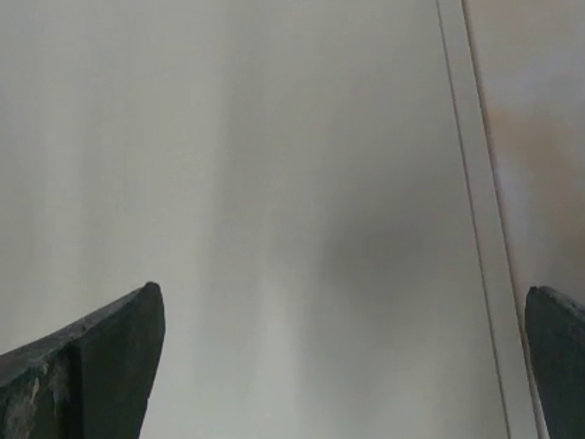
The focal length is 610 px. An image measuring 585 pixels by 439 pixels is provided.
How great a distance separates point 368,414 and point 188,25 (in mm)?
142

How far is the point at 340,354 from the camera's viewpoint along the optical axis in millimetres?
181

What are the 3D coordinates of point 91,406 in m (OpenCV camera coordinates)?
(-0.035, 0.033, 0.112)

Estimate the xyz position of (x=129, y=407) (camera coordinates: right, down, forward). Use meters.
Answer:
(-0.033, 0.039, 0.131)

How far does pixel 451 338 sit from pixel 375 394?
0.098 ft

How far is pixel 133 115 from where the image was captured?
0.761ft

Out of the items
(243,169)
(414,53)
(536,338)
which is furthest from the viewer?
(243,169)

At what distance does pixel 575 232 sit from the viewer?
13.9 centimetres

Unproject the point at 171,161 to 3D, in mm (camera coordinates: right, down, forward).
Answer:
(-42, -20, 221)

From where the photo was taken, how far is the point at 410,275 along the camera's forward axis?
0.545ft

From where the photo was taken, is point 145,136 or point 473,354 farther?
point 145,136

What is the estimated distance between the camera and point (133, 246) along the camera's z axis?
0.234 m

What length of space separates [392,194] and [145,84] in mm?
109

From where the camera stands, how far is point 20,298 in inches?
10.97

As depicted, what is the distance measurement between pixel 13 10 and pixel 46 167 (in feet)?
0.239

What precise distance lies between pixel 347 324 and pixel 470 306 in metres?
0.039

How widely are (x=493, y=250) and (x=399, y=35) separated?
6.5 centimetres

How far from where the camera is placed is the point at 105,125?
24.2cm

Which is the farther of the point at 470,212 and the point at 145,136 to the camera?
the point at 145,136

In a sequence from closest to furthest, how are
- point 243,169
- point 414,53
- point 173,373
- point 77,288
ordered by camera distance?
point 414,53 < point 243,169 < point 173,373 < point 77,288

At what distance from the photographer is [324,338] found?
18.4cm

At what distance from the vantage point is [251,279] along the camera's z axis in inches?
7.89

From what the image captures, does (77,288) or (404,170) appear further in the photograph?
(77,288)
